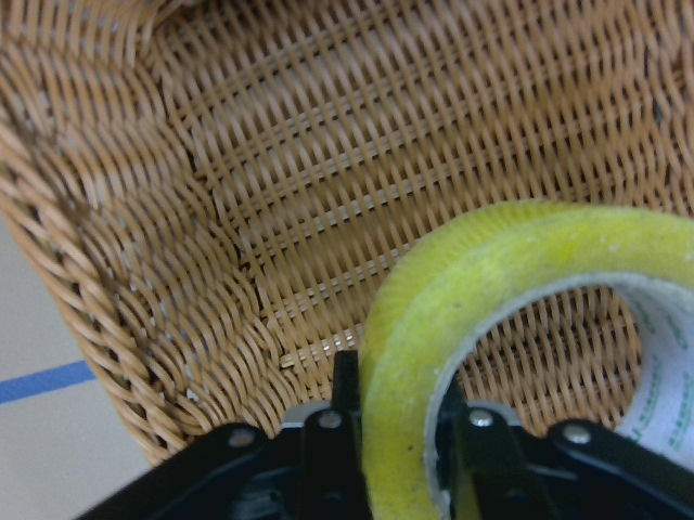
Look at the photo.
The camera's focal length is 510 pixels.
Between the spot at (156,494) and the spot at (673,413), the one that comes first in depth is the spot at (156,494).
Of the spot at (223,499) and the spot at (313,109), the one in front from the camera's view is the spot at (223,499).
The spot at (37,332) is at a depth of 20.8 cm.
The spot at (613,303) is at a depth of 21.5 cm.
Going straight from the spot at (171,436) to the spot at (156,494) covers 7.1 cm.
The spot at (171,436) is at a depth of 15.5 cm.
